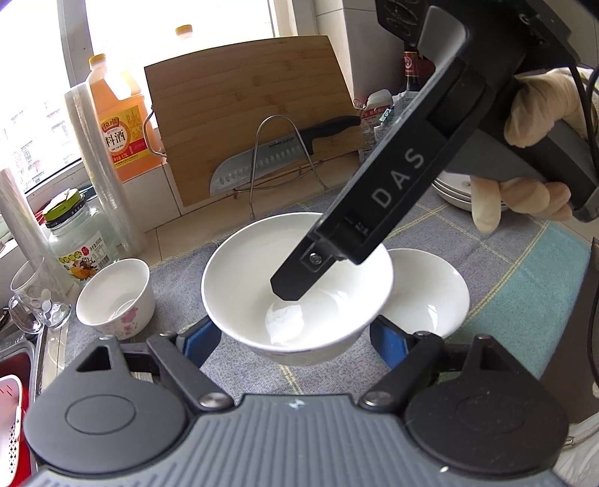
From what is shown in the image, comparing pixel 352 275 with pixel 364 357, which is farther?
pixel 364 357

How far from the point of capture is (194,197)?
15.81 inches

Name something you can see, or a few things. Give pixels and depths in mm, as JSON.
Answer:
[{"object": "plain white bowl", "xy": [261, 270], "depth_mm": 191}, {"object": "small flowered bowl", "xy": [115, 295], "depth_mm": 308}, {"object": "cutting board", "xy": [243, 112], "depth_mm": 405}]

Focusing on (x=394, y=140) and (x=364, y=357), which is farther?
(x=364, y=357)

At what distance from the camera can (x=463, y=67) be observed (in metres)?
0.054

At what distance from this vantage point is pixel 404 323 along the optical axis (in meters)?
0.246

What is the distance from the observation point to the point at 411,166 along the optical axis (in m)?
0.069

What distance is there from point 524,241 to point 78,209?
65.6 cm

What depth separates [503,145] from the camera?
0.266 feet

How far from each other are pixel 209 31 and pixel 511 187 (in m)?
0.673

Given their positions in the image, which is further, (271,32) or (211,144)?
(271,32)

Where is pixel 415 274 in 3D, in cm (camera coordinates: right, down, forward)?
(11.8, 2.3, 26.1)

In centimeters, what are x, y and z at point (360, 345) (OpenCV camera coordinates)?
(5.9, 8.7, 24.5)

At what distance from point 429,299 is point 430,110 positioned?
0.731 ft

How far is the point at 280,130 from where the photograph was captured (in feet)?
1.402

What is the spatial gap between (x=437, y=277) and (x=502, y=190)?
150 millimetres

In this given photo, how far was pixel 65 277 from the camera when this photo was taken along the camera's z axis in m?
0.330

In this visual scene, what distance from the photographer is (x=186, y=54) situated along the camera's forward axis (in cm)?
34.7
